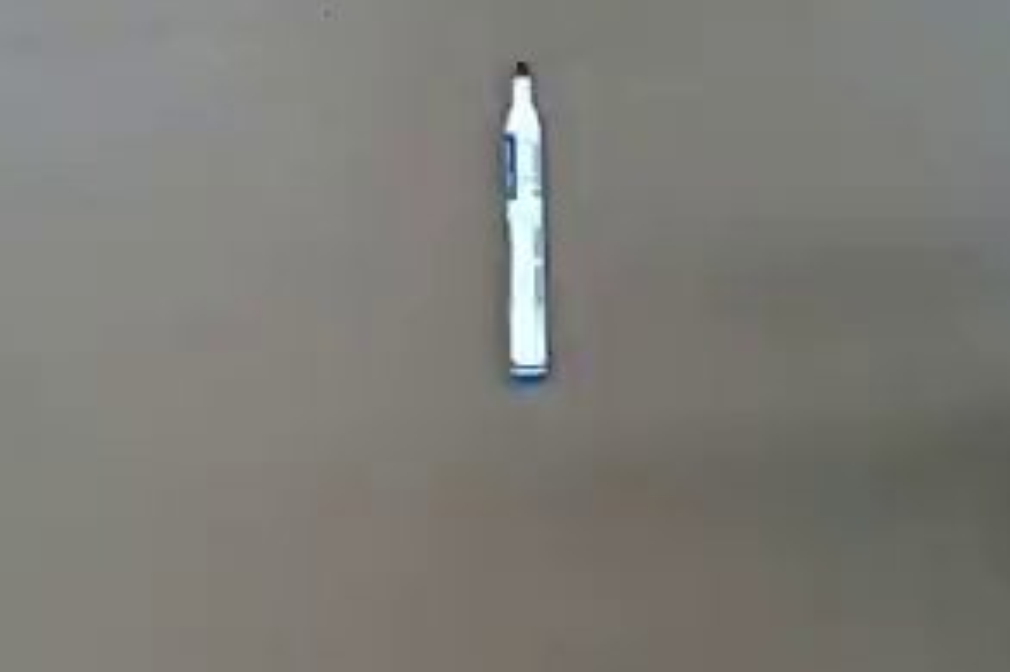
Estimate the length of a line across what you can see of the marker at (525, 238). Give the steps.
True size ≈ 13.5 cm
Edge pixels: (522, 63), (529, 380)
Size in the image = √((529 − 522)² + (380 − 63)²) = 317 px
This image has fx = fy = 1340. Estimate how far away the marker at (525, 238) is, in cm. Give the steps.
Depth = focal length × true size / size in the image = 1340 × 13.5 / 317 = 57.1 cm
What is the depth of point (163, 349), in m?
0.60
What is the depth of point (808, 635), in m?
0.60
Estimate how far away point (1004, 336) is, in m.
0.58
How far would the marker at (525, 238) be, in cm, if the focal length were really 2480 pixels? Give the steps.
Depth = focal length × true size / size in the image = 2480 × 13.5 / 317 = 105.6 cm
